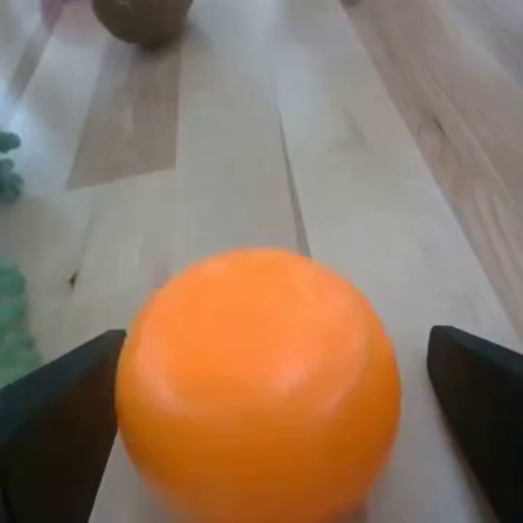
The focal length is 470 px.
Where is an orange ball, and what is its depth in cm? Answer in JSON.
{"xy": [260, 394], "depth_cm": 7.5}
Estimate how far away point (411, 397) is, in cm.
10.7
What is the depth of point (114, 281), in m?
0.151
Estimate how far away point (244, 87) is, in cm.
21.1
